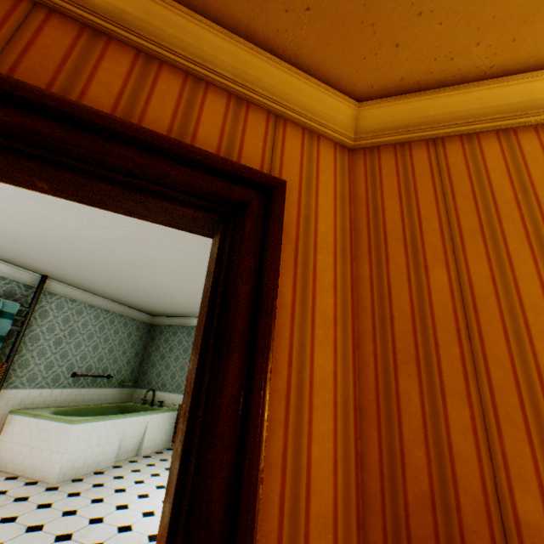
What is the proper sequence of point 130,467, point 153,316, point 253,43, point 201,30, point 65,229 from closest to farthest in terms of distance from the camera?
point 201,30 < point 253,43 < point 65,229 < point 130,467 < point 153,316

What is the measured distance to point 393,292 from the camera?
47.7 inches

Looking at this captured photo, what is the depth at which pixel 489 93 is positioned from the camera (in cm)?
137

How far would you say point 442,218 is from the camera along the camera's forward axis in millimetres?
1283

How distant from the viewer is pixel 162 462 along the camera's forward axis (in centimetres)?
542

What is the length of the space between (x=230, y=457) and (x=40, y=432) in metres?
5.64

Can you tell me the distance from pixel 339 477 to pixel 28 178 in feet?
4.85

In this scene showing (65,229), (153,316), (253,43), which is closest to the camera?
(253,43)

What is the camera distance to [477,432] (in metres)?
0.96

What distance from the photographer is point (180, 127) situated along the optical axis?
1.14 metres

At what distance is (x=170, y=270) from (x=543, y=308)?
4.30 metres

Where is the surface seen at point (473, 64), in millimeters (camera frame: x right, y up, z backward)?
(976, 1009, -1320)

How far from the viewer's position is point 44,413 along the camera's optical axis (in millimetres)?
4758

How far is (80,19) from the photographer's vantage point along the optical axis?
42.8 inches

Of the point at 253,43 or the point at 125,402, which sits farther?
the point at 125,402

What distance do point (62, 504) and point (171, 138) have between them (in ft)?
16.1

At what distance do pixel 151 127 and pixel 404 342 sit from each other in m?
1.34

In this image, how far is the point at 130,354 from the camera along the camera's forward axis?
7.39 m

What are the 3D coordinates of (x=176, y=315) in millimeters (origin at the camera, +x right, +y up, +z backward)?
(-2769, -1267, -7875)

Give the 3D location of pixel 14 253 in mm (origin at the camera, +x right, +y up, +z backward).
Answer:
(-4060, 288, -4281)

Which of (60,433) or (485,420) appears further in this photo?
(60,433)

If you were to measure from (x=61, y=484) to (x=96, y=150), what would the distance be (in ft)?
17.8

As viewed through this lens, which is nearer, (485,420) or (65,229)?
(485,420)
